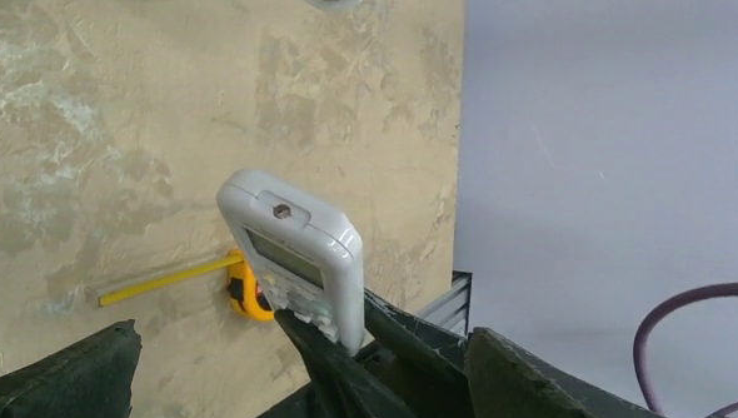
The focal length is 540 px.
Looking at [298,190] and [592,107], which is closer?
[298,190]

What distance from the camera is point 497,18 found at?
74.1 centimetres

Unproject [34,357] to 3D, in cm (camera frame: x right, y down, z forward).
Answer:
(-17.4, 7.7, 26.2)

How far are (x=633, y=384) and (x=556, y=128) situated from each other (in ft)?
1.16

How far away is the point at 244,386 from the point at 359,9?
34.2cm

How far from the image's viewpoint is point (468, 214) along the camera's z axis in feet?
2.62

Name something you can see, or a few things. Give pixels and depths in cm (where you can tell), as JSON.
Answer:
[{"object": "orange tape measure", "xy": [247, 297]}, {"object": "remote", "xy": [292, 254], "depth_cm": 17.3}]

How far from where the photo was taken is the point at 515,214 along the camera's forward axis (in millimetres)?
766

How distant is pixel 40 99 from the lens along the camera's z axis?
0.845 ft

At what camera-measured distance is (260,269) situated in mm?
205

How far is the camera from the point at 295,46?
42.5 cm

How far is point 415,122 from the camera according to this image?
617mm

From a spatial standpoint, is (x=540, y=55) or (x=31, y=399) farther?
(x=540, y=55)

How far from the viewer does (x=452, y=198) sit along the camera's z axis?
2.402 ft

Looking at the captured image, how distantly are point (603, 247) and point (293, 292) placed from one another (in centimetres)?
60.5

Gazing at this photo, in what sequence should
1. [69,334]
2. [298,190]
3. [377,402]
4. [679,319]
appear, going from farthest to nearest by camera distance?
[679,319]
[69,334]
[377,402]
[298,190]

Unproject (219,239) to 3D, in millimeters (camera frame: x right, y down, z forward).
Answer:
(-105, 22, 371)

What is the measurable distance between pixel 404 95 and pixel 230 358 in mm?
336
